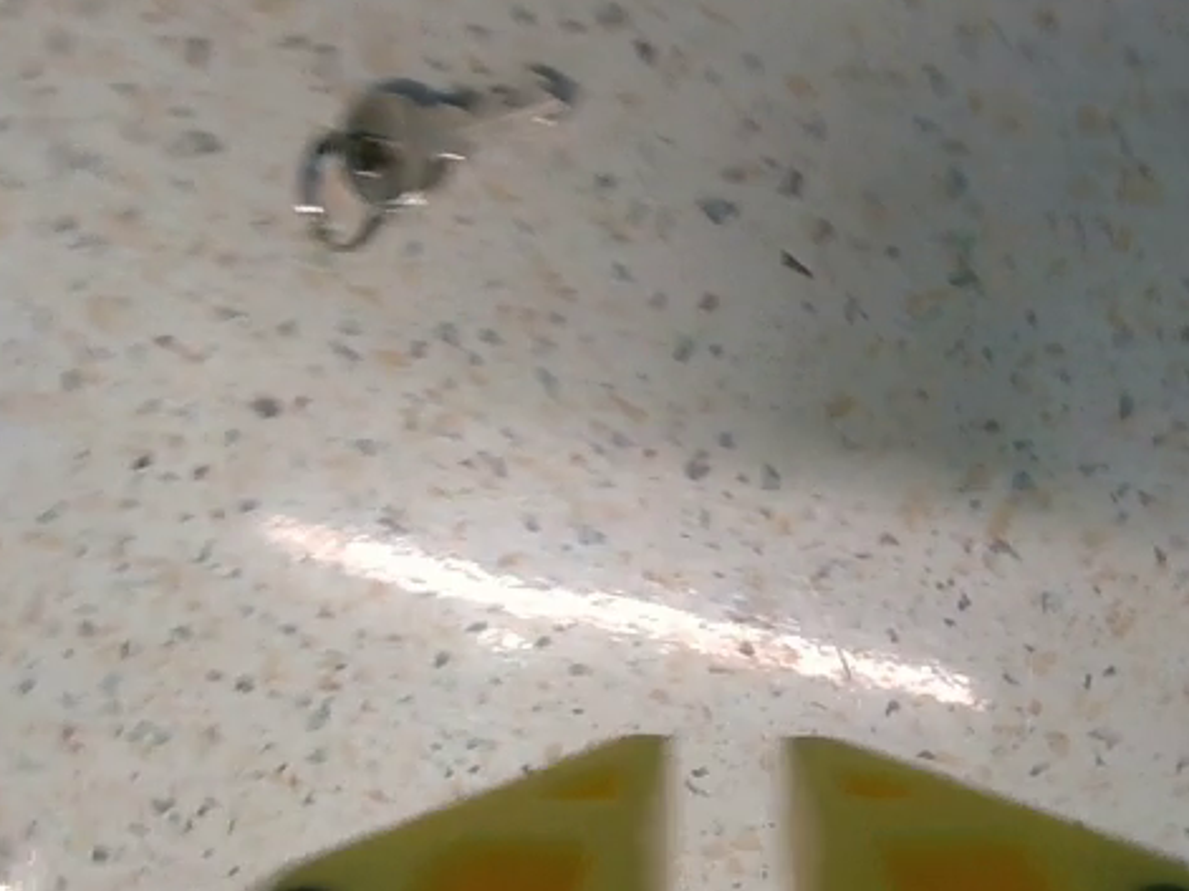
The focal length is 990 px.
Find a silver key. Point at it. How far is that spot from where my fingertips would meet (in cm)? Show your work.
Where the fingertips would meet: pixel (727, 783), depth ≈ 9.3 cm
Silver key: pixel (402, 135), depth ≈ 12.8 cm
Forward = object depth − fingertip depth = 12.8 − 9.3 = 3.5 cm
Right of the fingertips ≈ -4.2 cm
Down from the fingertips ≈ -7.1 cm
Distance = √(forward² + right² + down²) = √(3.5² + (-4.2)² + (-7.1)²) = 9.0 cm
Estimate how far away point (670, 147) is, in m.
0.12
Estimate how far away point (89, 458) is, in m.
0.15
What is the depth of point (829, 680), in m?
0.14
